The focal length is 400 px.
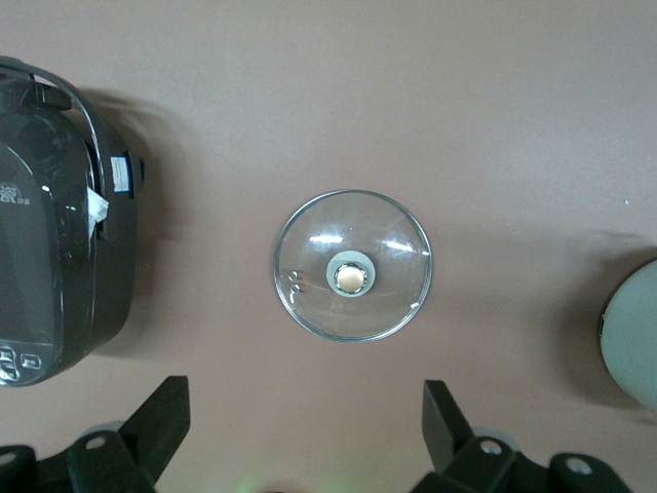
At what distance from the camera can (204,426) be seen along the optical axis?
681mm

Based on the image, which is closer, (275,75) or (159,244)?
(275,75)

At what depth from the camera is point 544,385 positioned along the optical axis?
2.073ft

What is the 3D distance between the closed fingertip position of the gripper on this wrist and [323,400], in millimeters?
528

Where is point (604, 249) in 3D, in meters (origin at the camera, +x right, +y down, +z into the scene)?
(0.406, -0.003, 0.587)

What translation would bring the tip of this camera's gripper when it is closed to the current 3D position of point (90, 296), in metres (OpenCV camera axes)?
(-0.287, -0.006, 0.324)

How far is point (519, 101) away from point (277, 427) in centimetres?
63.4

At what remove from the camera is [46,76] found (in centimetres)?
44.4

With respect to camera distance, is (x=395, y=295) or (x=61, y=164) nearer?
(x=61, y=164)

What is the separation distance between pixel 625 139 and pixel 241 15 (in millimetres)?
569

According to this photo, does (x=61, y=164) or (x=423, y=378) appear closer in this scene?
(x=61, y=164)

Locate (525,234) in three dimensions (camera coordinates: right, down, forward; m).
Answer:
(0.288, -0.024, 0.590)

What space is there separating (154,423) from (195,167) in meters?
0.531

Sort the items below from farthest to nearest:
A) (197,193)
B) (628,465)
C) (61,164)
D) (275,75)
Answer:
(628,465)
(197,193)
(275,75)
(61,164)

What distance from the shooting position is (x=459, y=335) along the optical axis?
625 mm

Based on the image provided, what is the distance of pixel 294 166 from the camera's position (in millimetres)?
590

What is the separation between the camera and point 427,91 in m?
0.561

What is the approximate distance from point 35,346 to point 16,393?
12.97 inches

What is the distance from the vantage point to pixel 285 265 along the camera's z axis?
0.617 meters

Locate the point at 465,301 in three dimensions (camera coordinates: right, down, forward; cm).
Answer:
(20.7, 7.8, 61.4)

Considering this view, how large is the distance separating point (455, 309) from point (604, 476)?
0.541m

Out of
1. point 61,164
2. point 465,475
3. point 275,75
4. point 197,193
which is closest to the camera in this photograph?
point 465,475

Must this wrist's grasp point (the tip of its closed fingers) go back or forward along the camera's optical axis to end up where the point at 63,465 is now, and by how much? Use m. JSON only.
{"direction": "back", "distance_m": 0.062}

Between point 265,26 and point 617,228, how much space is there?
0.587 meters

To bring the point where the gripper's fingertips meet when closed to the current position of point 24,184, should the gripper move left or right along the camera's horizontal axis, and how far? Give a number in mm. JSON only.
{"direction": "left", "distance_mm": 319}

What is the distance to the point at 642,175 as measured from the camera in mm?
565

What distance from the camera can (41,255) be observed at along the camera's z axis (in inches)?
17.13
